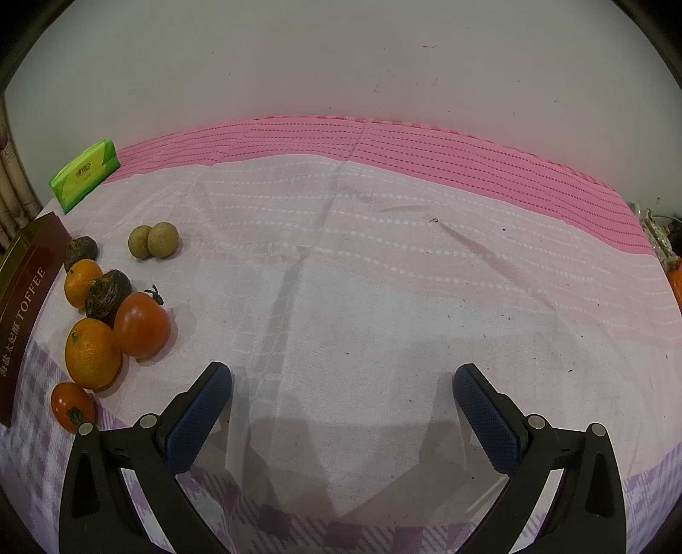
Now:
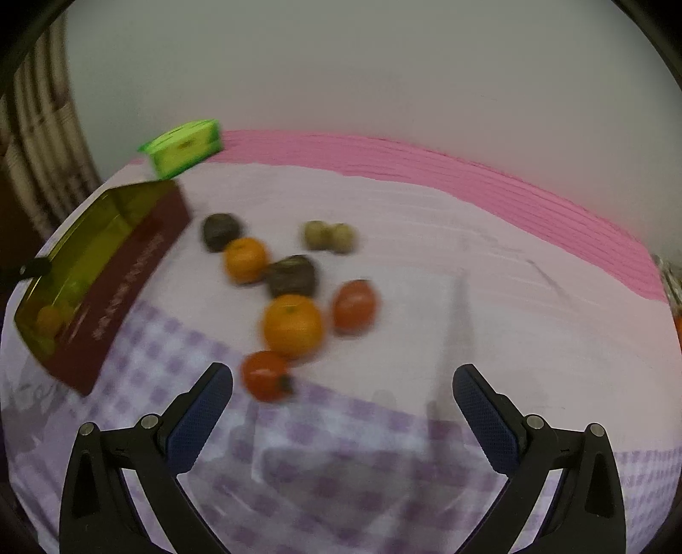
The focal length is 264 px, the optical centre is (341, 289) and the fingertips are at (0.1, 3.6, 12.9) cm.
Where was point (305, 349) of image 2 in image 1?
[90, 377]
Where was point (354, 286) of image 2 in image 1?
[128, 300]
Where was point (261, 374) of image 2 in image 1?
[60, 405]
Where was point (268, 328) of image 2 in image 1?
[67, 358]
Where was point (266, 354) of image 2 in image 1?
[65, 384]
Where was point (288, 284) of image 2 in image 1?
[95, 306]
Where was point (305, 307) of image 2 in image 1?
[85, 332]
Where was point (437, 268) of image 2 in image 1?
[272, 256]
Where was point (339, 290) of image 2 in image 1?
[119, 308]
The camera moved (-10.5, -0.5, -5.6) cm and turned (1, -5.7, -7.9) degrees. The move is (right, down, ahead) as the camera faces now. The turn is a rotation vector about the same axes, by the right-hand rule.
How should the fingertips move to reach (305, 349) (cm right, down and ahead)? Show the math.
Same point in image 1: (90, 377)
Lens distortion: too large to triangulate
Estimated depth ≈ 15.0 cm
Right of the camera = (x - centre x) * depth / focal length = (305 - 341) * 15.0 / 264 = -2.0 cm
Down from the camera = (y - centre y) * depth / focal length = (349 - 289) * 15.0 / 264 = 3.4 cm
From the fingertips = (right, down, depth) - fingertips = (-2.0, 3.4, 15.0) - (0.1, 3.6, 12.9) = (-2.1, -0.2, 2.1) cm
Between the fingers? no
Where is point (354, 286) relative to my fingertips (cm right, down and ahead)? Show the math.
Same point in image 1: (128, 300)
Lens distortion: too large to triangulate
Estimated depth ≈ 16.7 cm
Right of the camera = (x - centre x) * depth / focal length = (354 - 341) * 16.7 / 264 = 0.8 cm
Down from the camera = (y - centre y) * depth / focal length = (286 - 289) * 16.7 / 264 = -0.2 cm
From the fingertips = (right, down, depth) - fingertips = (0.8, -0.2, 16.7) - (0.1, 3.6, 12.9) = (0.7, -3.8, 3.8) cm
Between the fingers? no
